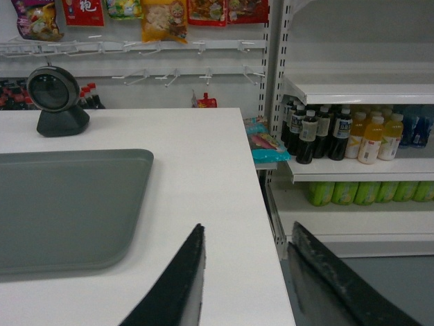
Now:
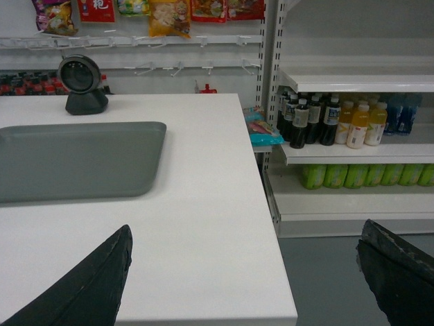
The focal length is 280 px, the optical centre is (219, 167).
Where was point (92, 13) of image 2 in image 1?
[79, 16]
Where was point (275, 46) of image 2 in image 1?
[280, 52]
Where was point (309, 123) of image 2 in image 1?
[317, 137]
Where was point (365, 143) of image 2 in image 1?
[378, 158]
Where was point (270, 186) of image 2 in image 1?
[274, 203]
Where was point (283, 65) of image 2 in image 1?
[288, 72]
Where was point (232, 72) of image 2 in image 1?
[233, 80]
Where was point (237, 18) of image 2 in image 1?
[238, 21]
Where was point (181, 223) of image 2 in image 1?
hidden
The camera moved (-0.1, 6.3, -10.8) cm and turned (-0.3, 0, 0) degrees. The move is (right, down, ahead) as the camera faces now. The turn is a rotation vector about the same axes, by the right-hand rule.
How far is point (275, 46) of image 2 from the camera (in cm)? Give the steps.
Same point in image 1: (280, 52)
Lens distortion: small
Corrected for the turn = (280, 52) rotated by (0.3, 0, 0) degrees = (280, 50)
Shift in x = 280 - 275 = 5 px, too small to triangulate
Depth: about 129.0 cm
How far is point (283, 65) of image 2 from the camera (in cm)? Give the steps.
Same point in image 1: (288, 72)
Lens distortion: small
Corrected for the turn = (288, 72) rotated by (0.3, 0, 0) degrees = (288, 70)
Shift in x = 288 - 283 = 5 px, too small to triangulate
Depth: about 132.8 cm
